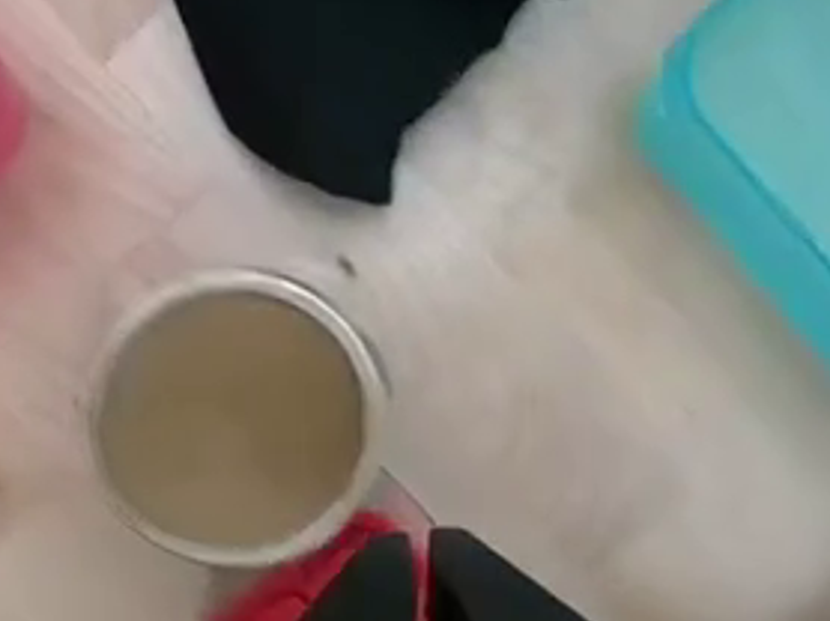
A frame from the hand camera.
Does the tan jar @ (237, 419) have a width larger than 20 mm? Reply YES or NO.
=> YES
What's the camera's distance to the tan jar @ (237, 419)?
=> Approximately 18.6 cm.
